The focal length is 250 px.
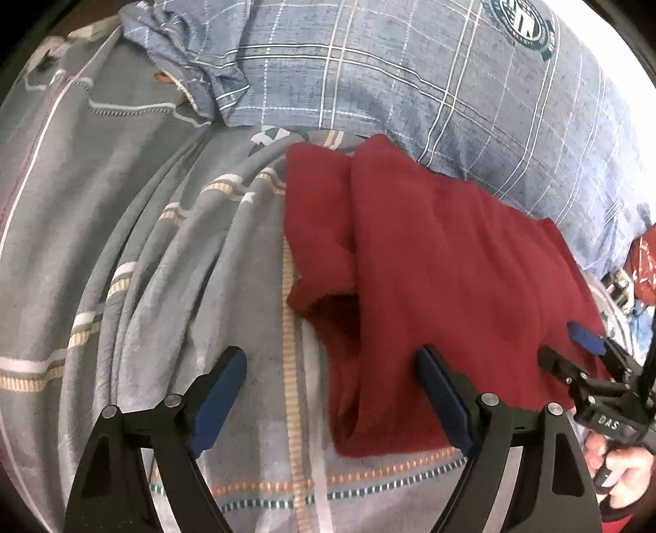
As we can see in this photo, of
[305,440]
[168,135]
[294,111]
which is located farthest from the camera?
[294,111]

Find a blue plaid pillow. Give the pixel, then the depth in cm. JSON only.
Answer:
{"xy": [431, 74], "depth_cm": 20.9}

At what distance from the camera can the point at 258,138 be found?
209 millimetres

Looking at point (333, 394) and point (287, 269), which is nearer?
point (333, 394)

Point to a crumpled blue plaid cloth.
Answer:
(193, 53)

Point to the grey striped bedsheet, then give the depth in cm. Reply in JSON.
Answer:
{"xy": [172, 287], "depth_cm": 11.3}

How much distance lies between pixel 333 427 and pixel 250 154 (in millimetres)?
212

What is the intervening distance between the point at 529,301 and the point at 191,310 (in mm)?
225

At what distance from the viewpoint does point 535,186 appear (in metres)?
0.284

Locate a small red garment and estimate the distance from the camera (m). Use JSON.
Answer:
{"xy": [443, 263], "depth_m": 0.139}

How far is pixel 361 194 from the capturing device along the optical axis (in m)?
0.143

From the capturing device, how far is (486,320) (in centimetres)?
13.4

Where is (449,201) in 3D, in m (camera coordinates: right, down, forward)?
(0.095, -0.062, 0.181)

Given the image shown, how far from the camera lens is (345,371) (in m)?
0.110

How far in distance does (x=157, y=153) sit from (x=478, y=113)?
358mm

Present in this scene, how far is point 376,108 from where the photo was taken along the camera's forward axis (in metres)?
0.242

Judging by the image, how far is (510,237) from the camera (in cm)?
19.3

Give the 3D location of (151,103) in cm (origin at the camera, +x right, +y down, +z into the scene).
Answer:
(-16.1, -15.7, 14.1)

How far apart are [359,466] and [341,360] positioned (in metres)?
0.057

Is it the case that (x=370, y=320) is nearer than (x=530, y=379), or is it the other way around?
(x=370, y=320)

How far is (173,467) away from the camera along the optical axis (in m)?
0.041
